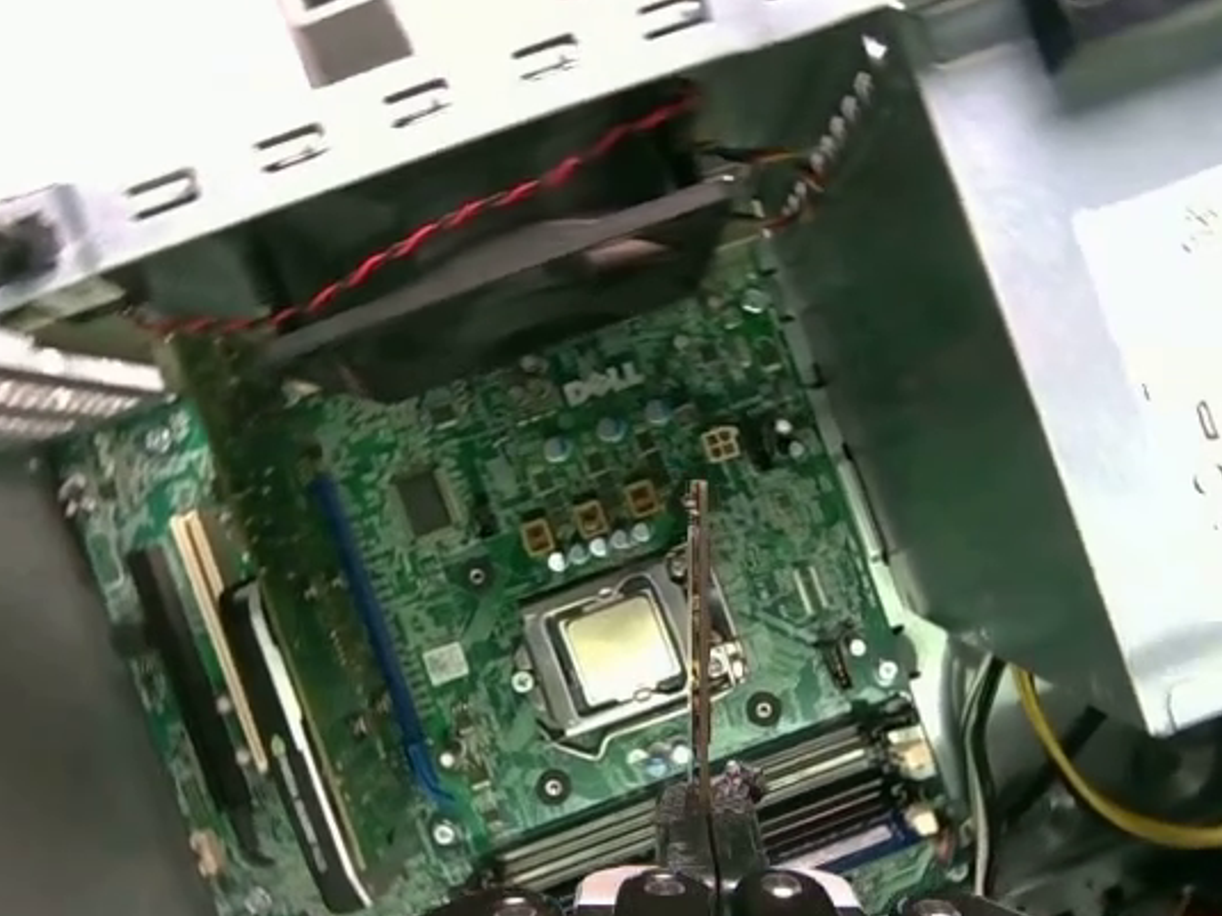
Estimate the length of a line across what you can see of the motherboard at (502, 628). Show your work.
Real size ≈ 24.8 cm
Edges: (138, 691), (870, 566)
Size in the image = √((870 − 138)² + (691 − 566)²) = 743 px
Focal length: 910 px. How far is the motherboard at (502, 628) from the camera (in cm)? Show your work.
Depth = focal length × real size ÷ size in the image = 910 × 24.8 ÷ 743 = 30.4 cm
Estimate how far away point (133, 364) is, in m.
0.241
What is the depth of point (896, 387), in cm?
24.0
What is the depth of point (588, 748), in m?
0.302
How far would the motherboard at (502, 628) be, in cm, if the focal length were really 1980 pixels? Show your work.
Depth = focal length × real size ÷ size in the image = 1980 × 24.8 ÷ 743 = 66.1 cm
